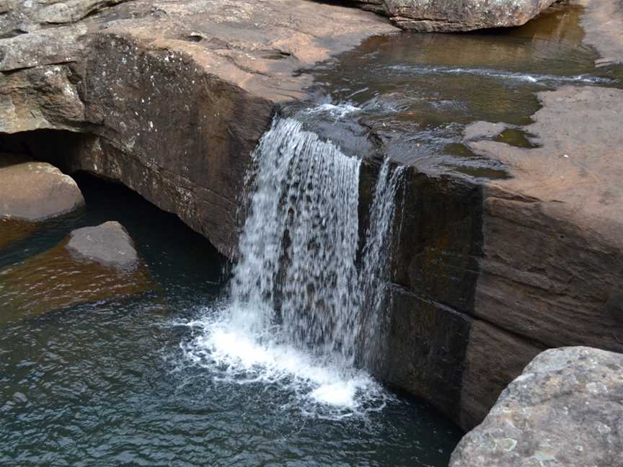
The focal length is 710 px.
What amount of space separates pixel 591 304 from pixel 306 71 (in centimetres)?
430

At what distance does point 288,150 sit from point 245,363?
6.45 feet

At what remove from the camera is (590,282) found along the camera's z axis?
452cm

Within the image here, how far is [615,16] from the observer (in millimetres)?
9602

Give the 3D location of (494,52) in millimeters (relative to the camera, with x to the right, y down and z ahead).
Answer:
(2241, -2224, 8664)

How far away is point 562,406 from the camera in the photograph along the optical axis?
3.19 meters

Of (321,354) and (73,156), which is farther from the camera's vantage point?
(73,156)

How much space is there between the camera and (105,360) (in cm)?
618

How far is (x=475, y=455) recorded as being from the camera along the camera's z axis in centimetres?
302

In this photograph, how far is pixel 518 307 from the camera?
4.87 m

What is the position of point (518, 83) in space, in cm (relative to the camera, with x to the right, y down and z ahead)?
(213, -154, 725)

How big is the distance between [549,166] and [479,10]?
4897 mm

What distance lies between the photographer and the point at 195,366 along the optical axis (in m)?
6.14

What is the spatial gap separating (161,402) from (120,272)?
2190 mm

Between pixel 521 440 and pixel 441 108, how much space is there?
4.03 meters

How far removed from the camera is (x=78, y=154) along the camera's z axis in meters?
9.17

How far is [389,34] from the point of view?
9375 mm

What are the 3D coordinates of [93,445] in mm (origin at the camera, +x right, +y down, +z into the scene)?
(-1617, 1569, 5238)

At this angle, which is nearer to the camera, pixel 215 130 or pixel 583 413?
pixel 583 413

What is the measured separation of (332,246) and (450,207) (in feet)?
4.49

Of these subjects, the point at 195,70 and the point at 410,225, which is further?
the point at 195,70

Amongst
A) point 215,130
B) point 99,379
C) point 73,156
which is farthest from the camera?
point 73,156

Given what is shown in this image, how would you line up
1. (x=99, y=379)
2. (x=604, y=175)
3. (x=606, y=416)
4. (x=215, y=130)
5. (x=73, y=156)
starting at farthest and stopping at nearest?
(x=73, y=156), (x=215, y=130), (x=99, y=379), (x=604, y=175), (x=606, y=416)
